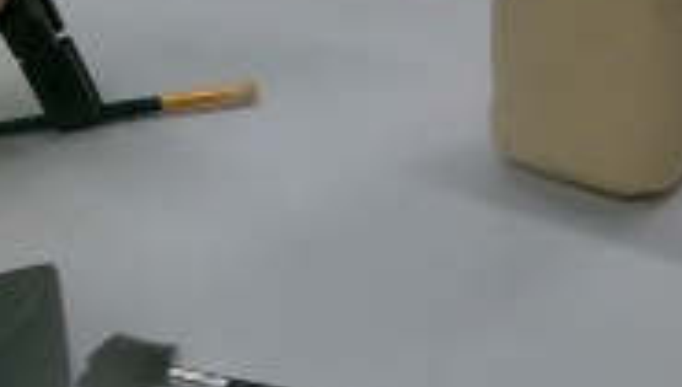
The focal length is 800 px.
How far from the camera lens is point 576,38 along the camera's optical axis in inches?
11.43

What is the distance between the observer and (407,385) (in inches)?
9.44

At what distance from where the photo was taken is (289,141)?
378 mm

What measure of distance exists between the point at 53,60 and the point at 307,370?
0.696 feet

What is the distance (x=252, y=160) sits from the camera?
367 mm

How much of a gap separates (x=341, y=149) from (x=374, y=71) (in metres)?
0.087

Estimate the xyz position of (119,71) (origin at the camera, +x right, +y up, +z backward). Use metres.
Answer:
(-0.125, 0.069, -0.467)

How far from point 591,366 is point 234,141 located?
0.680 ft

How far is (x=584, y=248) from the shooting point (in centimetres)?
29.1

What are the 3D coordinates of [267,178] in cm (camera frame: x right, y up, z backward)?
(-3.1, 0.6, -35.1)

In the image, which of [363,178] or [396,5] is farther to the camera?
[396,5]

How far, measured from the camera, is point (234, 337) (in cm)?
26.5

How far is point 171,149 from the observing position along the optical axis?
381 millimetres

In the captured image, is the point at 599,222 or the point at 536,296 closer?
the point at 536,296

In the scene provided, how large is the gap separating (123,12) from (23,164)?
0.679ft

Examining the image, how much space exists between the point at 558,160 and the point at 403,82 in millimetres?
129

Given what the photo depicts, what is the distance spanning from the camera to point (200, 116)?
0.410 m

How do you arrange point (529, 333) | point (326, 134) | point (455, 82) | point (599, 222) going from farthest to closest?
point (455, 82) → point (326, 134) → point (599, 222) → point (529, 333)

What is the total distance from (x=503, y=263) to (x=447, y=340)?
0.046 metres

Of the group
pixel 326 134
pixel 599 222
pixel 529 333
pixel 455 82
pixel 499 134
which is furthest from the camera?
pixel 455 82

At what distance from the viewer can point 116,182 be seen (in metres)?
0.358

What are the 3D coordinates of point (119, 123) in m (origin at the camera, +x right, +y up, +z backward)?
(-0.109, 0.034, -0.408)

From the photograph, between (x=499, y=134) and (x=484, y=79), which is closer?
(x=499, y=134)
